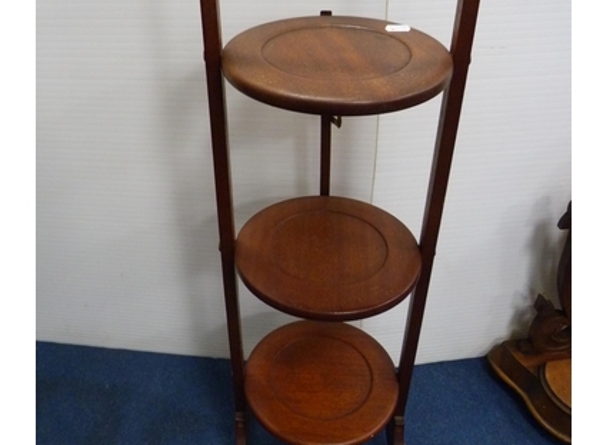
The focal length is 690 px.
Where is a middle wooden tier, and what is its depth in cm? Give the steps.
Pixel: (327, 258)
Endpoints: (236, 251), (420, 266)
Size in pixels = √((420 - 236)² + (266 - 251)²) = 185 px
True size ≈ 25.5 cm
Distance = focal length × true size / size in pixels = 690 × 25.5 / 185 = 95.1 cm
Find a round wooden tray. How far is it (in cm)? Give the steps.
Pixel: (337, 65)
Endpoints: (223, 62), (452, 70)
Size in pixels = √((452 - 223)² + (70 - 62)²) = 229 px
True size ≈ 25.7 cm
Distance = focal length × true size / size in pixels = 690 × 25.7 / 229 = 77.4 cm
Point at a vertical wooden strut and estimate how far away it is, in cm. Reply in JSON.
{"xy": [443, 145], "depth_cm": 84.8}
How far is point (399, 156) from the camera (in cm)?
113.0
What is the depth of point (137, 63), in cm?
107.4
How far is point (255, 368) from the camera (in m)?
1.11
